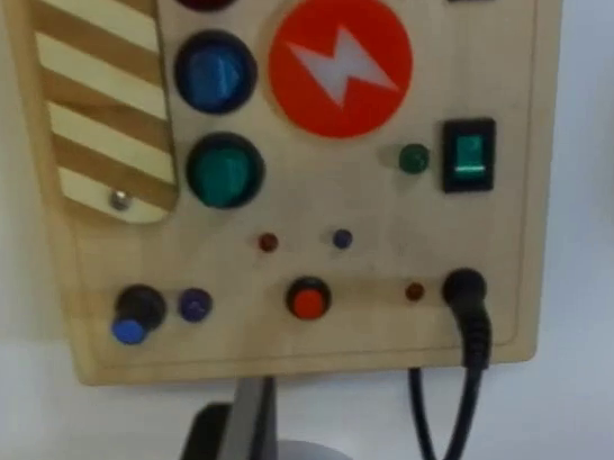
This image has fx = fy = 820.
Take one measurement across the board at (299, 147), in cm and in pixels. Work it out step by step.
Physical size ≈ 14.7 cm
Edge pixels: (32, 147), (552, 147)
Size in the image = 552 − 32 = 520 px
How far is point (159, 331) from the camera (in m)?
0.26
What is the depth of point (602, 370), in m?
0.30
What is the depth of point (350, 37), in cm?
21.9
